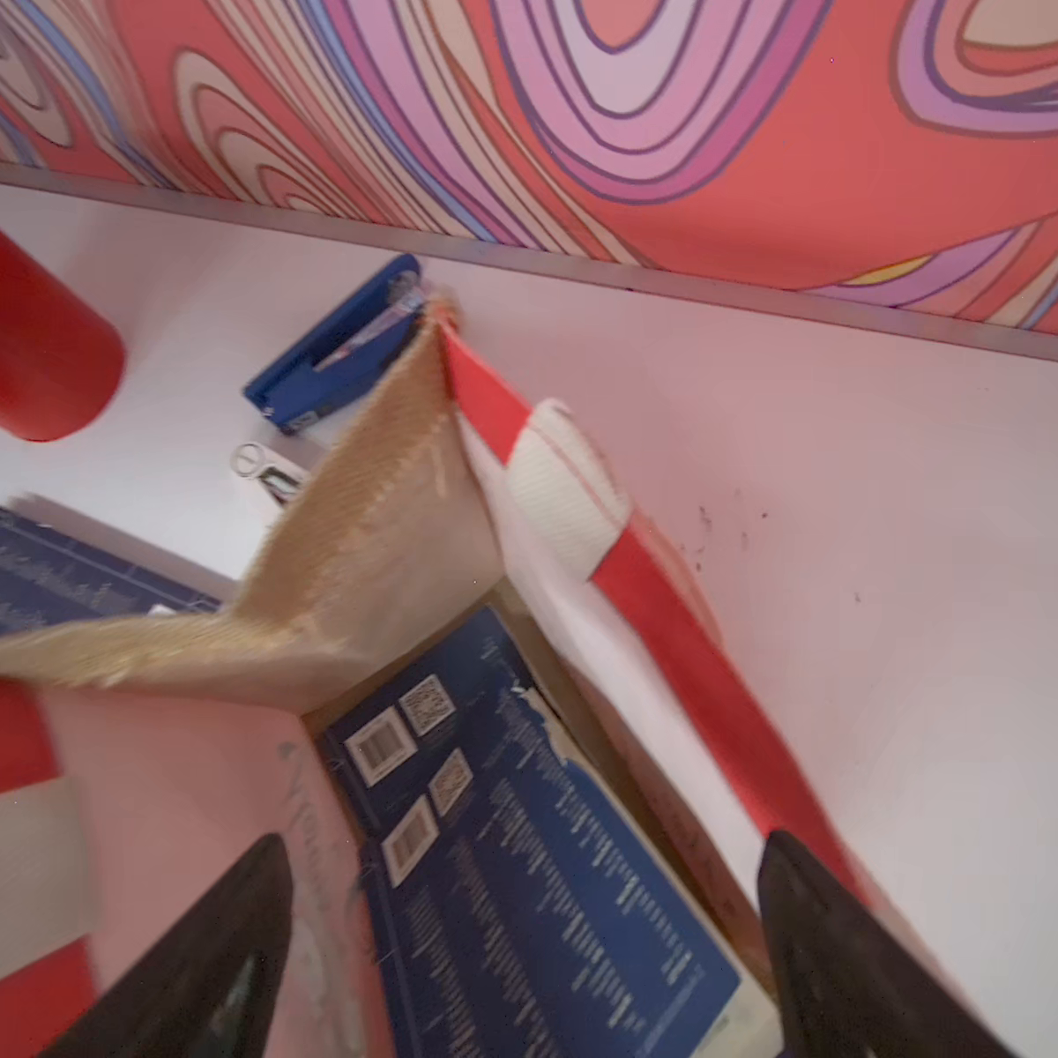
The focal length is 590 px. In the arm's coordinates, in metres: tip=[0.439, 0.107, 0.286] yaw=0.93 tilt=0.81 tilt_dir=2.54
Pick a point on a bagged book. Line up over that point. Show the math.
Bagged book: at (537, 853)
Spot straight below the gripper: (549, 797)
Offset right in the picture ≈ -0.005 m
Offset up in the picture ≈ -0.020 m
Picture right, in the arm's axes = (cos(yaw), sin(yaw)) = (cos(0.93), sin(0.93)) = (0.598, 0.802)
Picture up, in the arm's axes = (-sin(yaw), cos(yaw)) = (-0.802, 0.598)
Move = offset right * picture right + offset up * picture up = -0.005 * (0.598, 0.802) + (-0.020) * (-0.802, 0.598) = (0.013, -0.016) m
Goal = tip + move = (0.439, 0.107) + (0.013, -0.016) = (0.452, 0.091) m
Distance to move = sqrt(0.013^2 + (-0.016)^2) = 0.021 m
Already lined up (within 0.02 m)? 0.021 >= 0.02, so no
